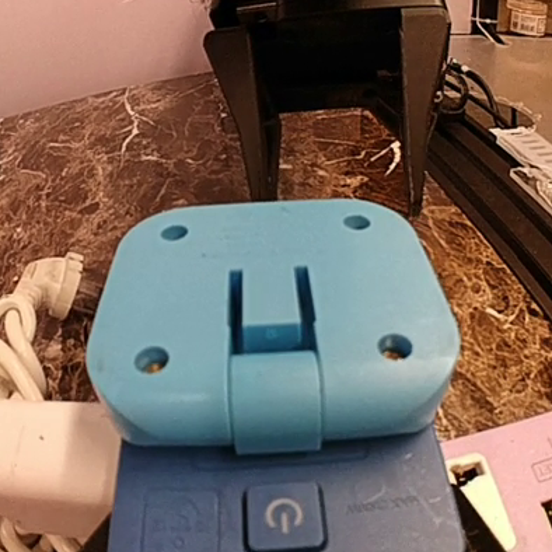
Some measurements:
Camera's-eye view: which sideways move, left or right, would carry the gripper clear of the plug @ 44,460?
A. left
B. right
B

If you average the pixel positions of the plug and the power button @ 283,513, is the result to the right or left of the plug?
A. right
B. left
A

